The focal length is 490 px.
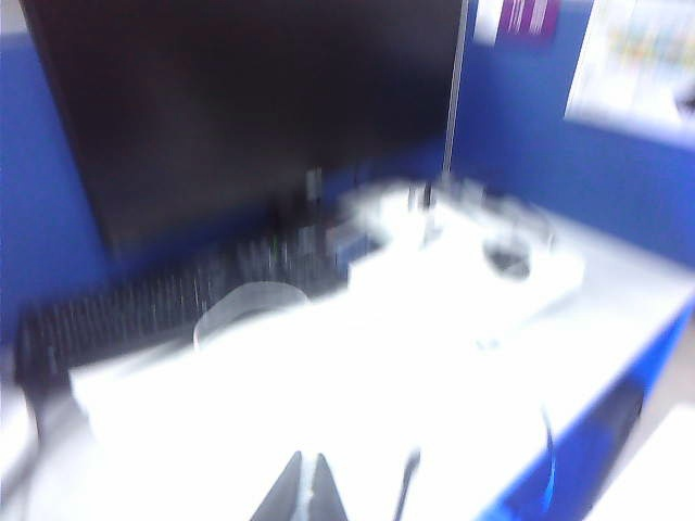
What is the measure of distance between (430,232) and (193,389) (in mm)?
453

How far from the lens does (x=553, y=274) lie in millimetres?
791

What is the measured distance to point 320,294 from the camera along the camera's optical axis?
0.72 m

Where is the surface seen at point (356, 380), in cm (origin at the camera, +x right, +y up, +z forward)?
(0.0, -14.4, 59.7)

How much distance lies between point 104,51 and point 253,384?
15.30 inches

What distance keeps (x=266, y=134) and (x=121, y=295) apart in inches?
11.81

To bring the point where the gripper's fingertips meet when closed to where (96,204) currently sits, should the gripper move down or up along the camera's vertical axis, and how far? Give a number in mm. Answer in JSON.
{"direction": "up", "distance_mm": 102}

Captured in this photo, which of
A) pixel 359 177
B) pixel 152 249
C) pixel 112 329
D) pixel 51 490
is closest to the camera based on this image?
pixel 51 490

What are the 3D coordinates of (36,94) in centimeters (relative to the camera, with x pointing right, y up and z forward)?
(-36.9, 19.3, 57.0)

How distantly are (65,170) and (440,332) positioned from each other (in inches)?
20.82

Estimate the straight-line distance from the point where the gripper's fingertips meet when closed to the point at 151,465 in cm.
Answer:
47.7

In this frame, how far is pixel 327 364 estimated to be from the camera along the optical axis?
2.028 ft

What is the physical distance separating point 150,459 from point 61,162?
15.04 inches

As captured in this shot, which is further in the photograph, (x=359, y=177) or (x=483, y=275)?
(x=359, y=177)

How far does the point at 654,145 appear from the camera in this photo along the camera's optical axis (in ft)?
2.82

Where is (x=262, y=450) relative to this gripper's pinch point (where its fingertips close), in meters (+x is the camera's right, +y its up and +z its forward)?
(-0.089, -0.158, 0.418)

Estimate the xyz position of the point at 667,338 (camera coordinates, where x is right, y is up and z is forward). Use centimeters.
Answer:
(51.5, -12.7, 82.2)

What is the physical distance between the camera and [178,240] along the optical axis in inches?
30.87

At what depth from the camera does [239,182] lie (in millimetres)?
664

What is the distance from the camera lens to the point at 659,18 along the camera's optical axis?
2.555 feet

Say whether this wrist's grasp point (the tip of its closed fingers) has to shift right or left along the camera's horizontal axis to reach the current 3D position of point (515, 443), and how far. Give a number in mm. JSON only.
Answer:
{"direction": "right", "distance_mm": 194}

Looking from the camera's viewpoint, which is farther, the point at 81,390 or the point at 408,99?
the point at 408,99

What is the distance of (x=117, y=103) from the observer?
51.9cm

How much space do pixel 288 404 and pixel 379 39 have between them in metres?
0.52

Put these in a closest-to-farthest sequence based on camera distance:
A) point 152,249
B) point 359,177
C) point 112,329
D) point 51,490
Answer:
point 51,490 < point 112,329 < point 152,249 < point 359,177

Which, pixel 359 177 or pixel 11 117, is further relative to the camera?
pixel 359 177

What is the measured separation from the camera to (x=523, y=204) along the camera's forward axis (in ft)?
3.56
